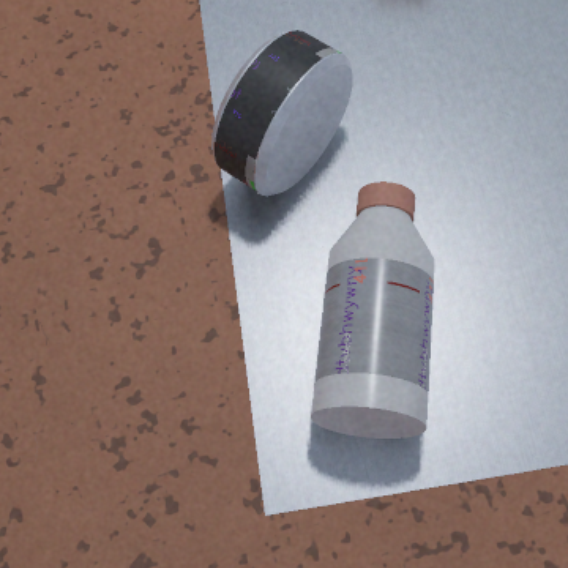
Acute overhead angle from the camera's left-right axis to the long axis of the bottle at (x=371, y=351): 83 degrees
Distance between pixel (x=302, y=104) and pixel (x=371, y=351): 12.4 centimeters
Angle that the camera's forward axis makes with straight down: 23 degrees
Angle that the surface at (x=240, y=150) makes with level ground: 67 degrees
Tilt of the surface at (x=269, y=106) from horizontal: 29 degrees
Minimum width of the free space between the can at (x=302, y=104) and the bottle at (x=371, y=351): 3.7 centimeters
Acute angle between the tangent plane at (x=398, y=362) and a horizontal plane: 24 degrees
